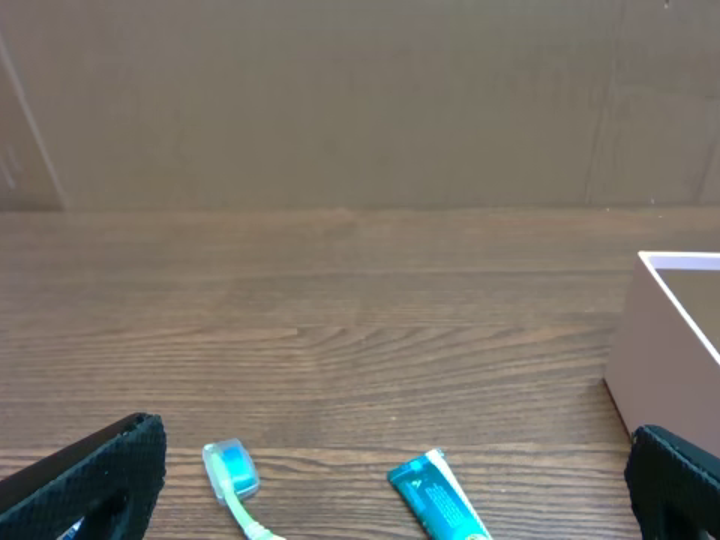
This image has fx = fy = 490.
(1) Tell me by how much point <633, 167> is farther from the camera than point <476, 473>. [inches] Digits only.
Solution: 11.3
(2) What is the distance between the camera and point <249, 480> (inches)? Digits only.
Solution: 10.7
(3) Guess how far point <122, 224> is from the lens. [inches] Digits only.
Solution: 24.0
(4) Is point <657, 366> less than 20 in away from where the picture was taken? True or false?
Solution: true
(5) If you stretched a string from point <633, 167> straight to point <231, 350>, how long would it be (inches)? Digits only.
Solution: 19.7
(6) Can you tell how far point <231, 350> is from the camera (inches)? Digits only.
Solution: 15.3
